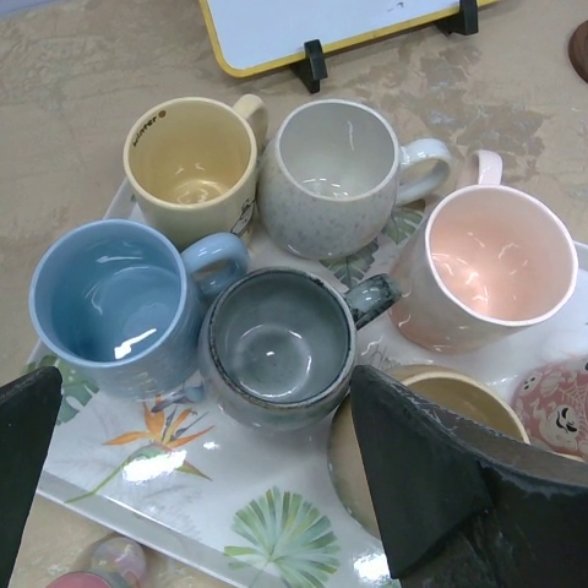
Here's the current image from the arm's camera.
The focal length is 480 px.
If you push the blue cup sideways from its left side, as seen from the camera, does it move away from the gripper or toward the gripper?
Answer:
Toward the gripper
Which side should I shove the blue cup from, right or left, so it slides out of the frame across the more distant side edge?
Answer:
Left
